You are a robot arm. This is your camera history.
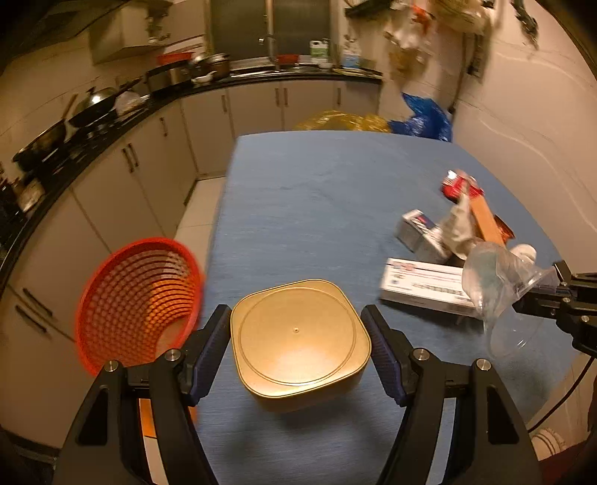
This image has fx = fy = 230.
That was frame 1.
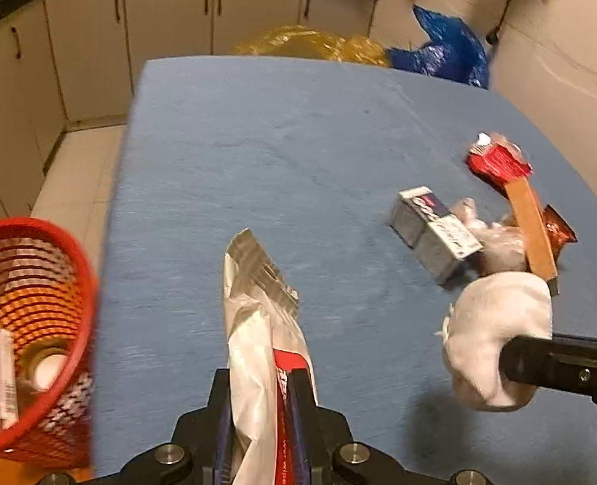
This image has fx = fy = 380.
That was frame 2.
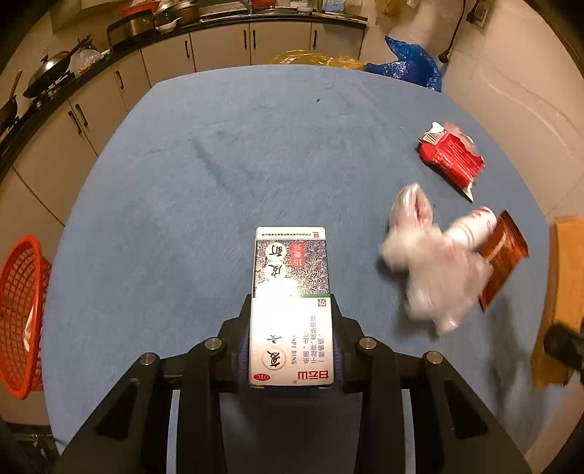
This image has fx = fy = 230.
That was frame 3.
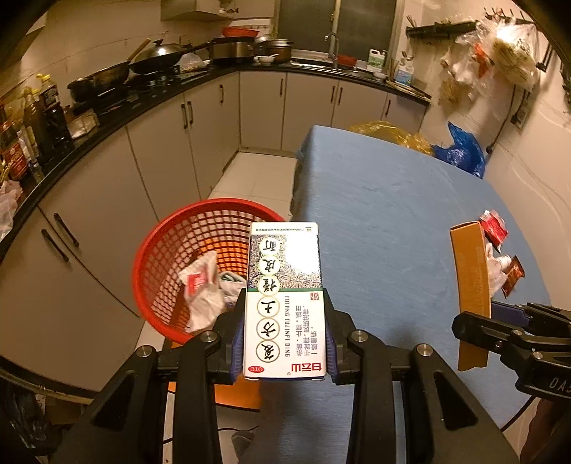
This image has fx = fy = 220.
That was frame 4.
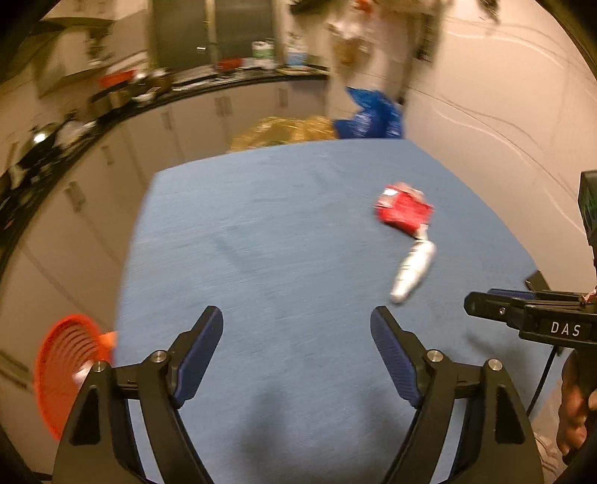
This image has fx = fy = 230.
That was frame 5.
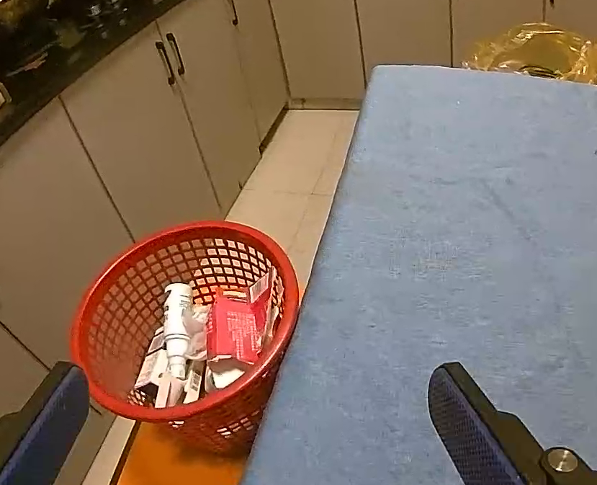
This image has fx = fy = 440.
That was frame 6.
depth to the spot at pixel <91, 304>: 380 millimetres
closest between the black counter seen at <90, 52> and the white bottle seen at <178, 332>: The white bottle
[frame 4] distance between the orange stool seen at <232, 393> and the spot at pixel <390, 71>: 2260 millimetres
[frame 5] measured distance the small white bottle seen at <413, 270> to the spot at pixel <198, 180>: 404 millimetres
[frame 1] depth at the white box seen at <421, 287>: 200 millimetres
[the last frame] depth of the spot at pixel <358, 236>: 390 millimetres
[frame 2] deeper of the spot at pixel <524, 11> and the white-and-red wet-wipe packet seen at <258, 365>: The spot at pixel <524, 11>
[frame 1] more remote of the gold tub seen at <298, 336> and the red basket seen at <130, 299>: The red basket
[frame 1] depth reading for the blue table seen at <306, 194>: 344 millimetres
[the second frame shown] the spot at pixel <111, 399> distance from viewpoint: 182 millimetres
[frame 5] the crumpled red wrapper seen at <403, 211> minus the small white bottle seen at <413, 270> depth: 81 millimetres
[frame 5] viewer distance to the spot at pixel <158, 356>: 69 millimetres
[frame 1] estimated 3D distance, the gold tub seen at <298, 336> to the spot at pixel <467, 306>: 178 millimetres
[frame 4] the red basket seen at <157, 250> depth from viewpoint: 263 millimetres
